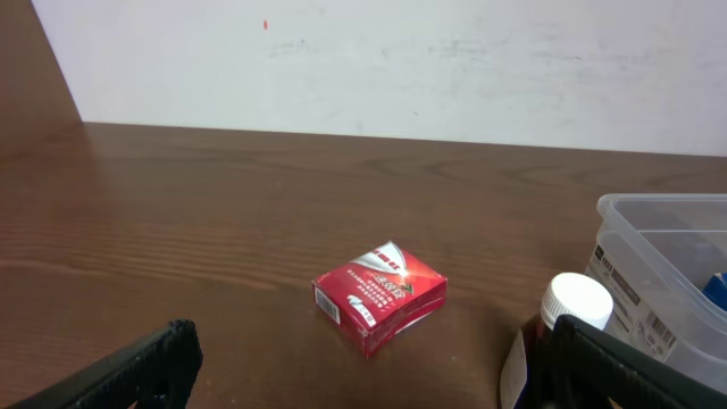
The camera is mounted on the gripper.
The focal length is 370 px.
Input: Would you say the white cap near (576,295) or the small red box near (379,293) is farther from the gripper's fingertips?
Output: small red box
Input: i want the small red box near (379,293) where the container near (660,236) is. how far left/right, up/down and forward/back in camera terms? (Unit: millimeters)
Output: right by 233; up by 41; forward by 22
